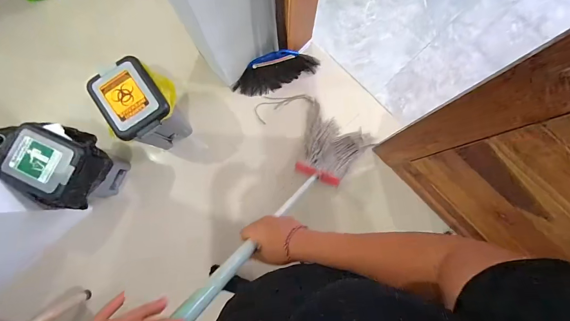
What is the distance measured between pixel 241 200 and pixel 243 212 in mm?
52

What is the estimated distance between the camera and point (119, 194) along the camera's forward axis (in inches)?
46.90

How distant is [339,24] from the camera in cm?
132.3

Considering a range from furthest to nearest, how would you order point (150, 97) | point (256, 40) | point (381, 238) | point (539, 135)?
point (256, 40), point (150, 97), point (539, 135), point (381, 238)

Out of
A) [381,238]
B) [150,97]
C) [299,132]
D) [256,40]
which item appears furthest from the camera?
[299,132]

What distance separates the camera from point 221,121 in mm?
1264

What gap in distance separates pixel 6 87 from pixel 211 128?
124.9 cm

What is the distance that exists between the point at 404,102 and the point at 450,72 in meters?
0.208

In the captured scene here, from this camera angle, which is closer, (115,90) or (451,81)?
(115,90)

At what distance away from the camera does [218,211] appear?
1.224m

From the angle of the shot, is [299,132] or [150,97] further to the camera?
[299,132]

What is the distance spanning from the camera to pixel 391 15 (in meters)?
1.276

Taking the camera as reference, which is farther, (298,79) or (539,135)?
(298,79)

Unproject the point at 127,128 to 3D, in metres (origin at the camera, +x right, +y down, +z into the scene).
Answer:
(-0.502, -0.101, 0.885)

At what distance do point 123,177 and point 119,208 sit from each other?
0.138m

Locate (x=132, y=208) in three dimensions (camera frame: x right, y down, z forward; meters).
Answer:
(-0.671, 0.208, 1.222)

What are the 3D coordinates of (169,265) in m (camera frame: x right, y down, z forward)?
(-0.521, 0.470, 1.262)

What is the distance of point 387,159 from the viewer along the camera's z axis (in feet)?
3.842

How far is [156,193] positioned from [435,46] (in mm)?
1376

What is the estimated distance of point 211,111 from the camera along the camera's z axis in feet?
4.118

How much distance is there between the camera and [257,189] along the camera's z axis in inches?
49.12

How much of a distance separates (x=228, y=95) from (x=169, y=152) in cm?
36.8

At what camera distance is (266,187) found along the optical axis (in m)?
1.244
